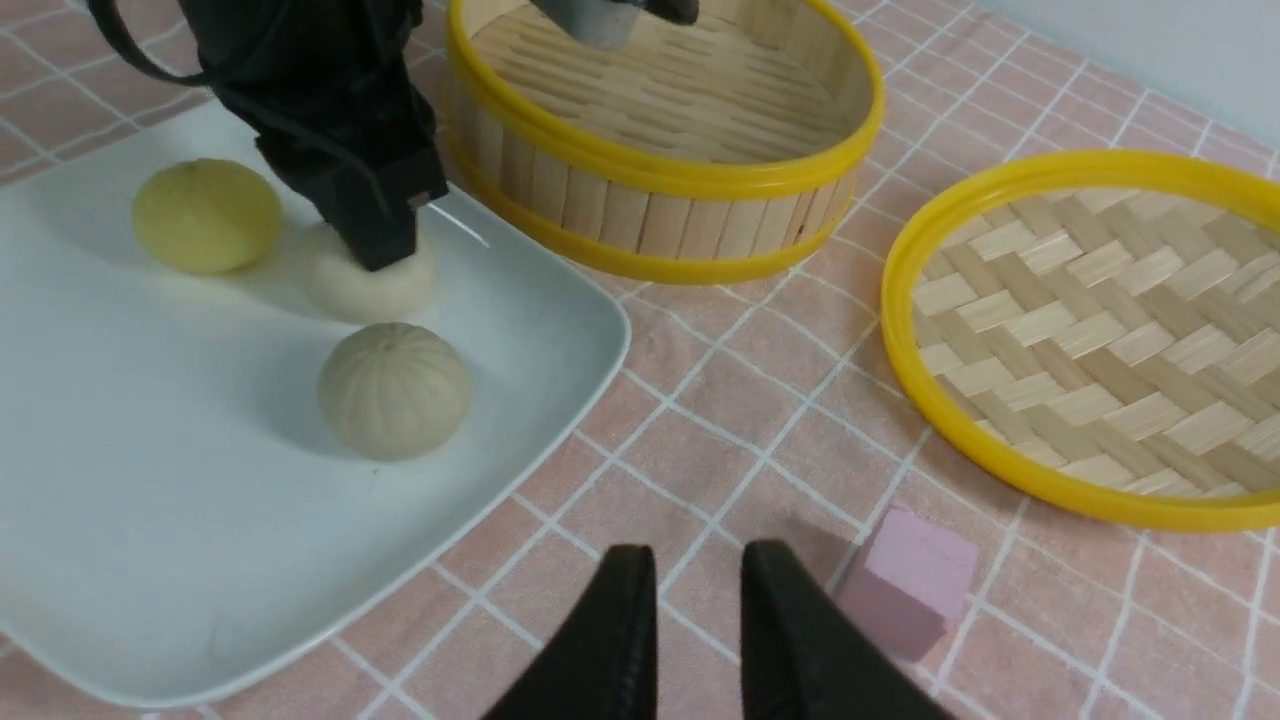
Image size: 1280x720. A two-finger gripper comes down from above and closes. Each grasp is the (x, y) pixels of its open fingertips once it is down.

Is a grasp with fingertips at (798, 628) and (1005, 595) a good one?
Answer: Yes

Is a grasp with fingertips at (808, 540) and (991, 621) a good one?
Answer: Yes

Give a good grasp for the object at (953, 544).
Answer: [[826, 548], [969, 635]]

